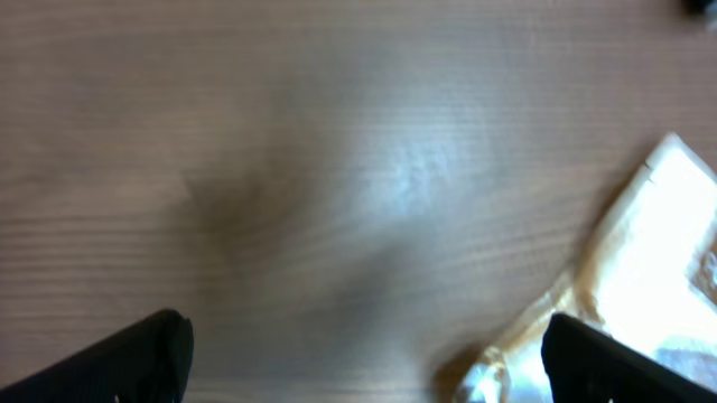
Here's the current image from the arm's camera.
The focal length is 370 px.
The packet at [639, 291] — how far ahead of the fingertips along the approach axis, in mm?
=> 103 mm
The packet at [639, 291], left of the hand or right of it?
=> right
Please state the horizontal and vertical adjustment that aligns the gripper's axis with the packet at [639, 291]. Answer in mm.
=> right by 172 mm, down by 74 mm
